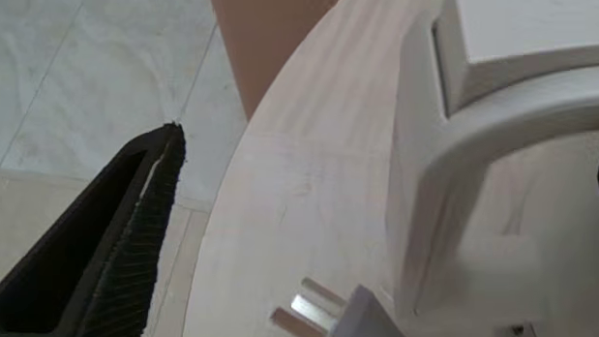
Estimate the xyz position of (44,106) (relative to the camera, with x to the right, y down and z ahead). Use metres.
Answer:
(-0.504, -0.123, 1.288)

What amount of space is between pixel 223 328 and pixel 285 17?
1.501ft

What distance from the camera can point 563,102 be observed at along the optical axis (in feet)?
0.276

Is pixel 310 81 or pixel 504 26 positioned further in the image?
pixel 310 81

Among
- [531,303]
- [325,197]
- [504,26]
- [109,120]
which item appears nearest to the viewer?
[504,26]

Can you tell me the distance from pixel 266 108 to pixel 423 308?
6.01 inches

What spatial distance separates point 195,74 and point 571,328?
1.171 meters

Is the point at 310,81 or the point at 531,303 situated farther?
the point at 310,81

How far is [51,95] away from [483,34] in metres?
1.323

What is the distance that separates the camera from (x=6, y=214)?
1187 millimetres

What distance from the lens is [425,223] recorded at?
0.124 meters

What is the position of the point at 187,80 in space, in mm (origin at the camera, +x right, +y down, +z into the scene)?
(-222, -175, 1289)

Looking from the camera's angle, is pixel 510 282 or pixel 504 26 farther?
pixel 510 282

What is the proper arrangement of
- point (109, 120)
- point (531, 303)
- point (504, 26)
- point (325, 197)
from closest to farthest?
point (504, 26) < point (531, 303) < point (325, 197) < point (109, 120)

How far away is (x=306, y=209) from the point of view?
0.923 ft

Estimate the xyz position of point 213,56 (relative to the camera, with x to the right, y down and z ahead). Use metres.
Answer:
(-0.173, -0.228, 1.310)

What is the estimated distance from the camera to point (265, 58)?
73.9 cm

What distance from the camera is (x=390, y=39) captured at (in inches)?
12.63

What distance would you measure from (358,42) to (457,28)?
0.765 ft

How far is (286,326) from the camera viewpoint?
245mm

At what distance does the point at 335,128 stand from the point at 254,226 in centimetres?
6.0

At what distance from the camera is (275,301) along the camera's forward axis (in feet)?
0.866

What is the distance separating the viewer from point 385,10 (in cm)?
33.0
